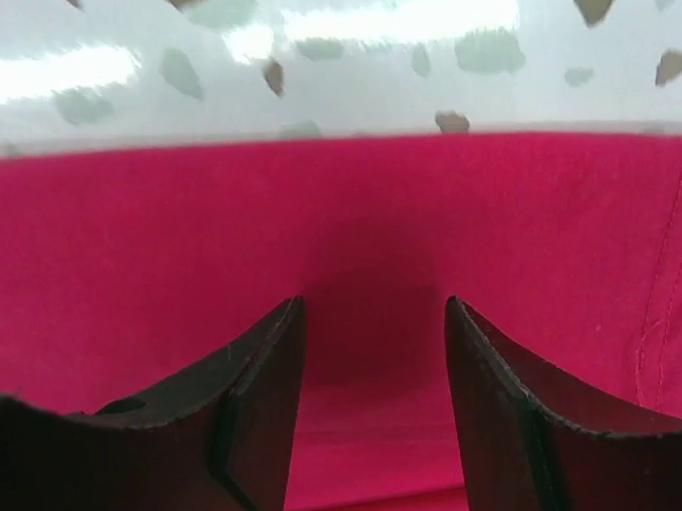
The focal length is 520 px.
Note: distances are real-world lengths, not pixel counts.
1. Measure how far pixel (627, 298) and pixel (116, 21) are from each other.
0.168 m
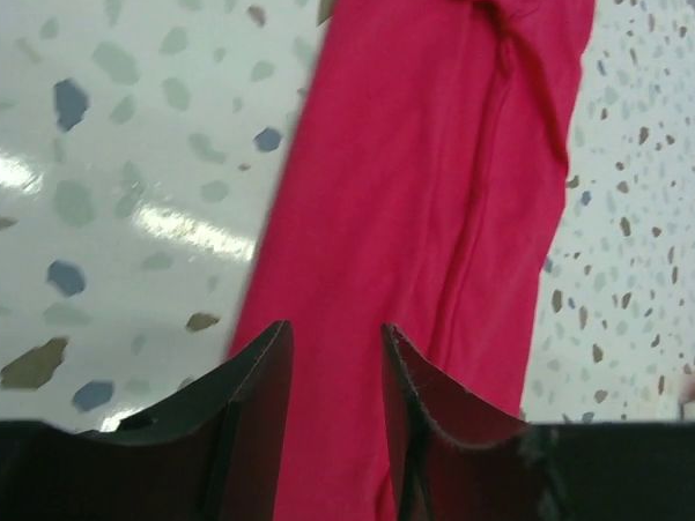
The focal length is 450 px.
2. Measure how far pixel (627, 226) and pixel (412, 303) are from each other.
0.280 m
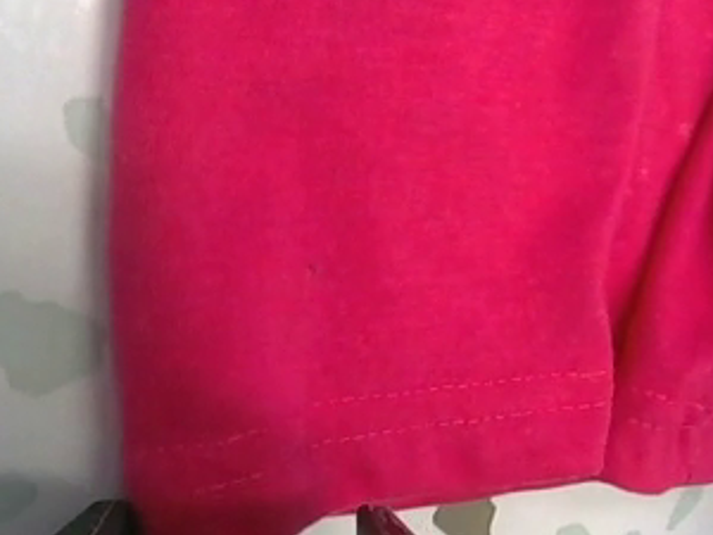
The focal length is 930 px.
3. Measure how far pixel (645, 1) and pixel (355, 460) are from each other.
0.098 m
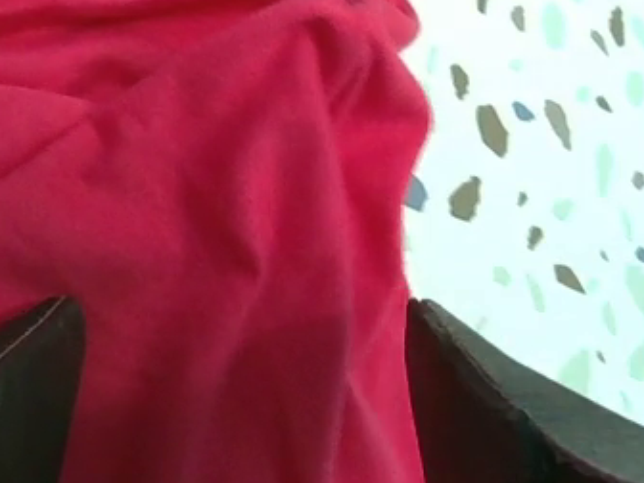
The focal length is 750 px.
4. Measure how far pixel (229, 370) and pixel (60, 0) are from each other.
0.085 m
